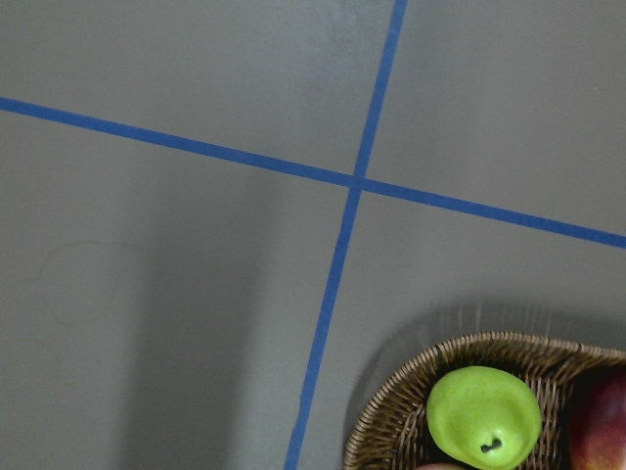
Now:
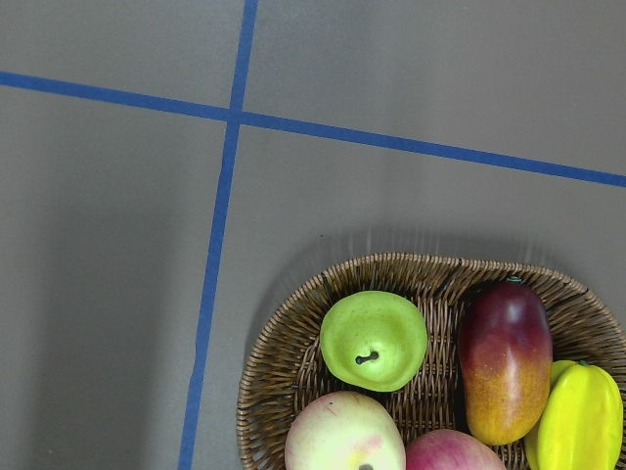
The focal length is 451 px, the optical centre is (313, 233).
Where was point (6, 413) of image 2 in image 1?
[125, 445]
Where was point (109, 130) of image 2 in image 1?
[240, 189]
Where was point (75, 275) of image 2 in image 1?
[198, 322]
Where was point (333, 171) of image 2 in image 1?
[447, 241]
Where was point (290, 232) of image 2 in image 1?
[400, 297]
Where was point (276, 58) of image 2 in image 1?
[400, 128]
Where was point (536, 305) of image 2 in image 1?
out of view
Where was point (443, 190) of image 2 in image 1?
[558, 267]
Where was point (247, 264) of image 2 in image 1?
[357, 325]
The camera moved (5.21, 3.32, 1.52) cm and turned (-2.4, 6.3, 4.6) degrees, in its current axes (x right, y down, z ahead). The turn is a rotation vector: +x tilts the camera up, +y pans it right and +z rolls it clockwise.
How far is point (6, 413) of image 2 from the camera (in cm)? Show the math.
In image 1: (125, 445)
Lens distortion: small
With the camera's turn undone = (125, 445) rotated by (2.4, -6.3, -4.6) degrees = (86, 449)
Disparity in x = 86 - 6 = 80 px
Pixels from centre = 86 - 313 = -227 px
Depth = (focal length × move right - pixels from centre × move ahead) / disparity = (451 × 5.21 - (-227) × 1.52) / 80 = (2349.71 - (-345.04)) / 80 = 2694.75 / 80 = 33.7 cm
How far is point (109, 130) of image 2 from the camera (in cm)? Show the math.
In image 1: (240, 189)
Lens distortion: small
With the camera's turn undone = (240, 189) rotated by (2.4, -6.3, -4.6) degrees = (183, 177)
Disparity in x = 183 - 109 = 74 px
Pixels from centre = 183 - 313 = -130 px
Depth = (focal length × move right - pixels from centre × move ahead) / disparity = (451 × 5.21 - (-130) × 1.52) / 74 = (2349.71 - (-197.6)) / 74 = 2547.31 / 74 = 34.4 cm
